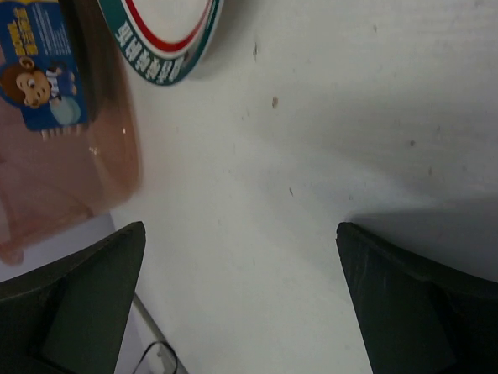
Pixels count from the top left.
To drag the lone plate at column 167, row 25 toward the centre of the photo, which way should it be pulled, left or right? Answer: right
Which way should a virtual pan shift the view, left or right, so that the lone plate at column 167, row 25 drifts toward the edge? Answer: right
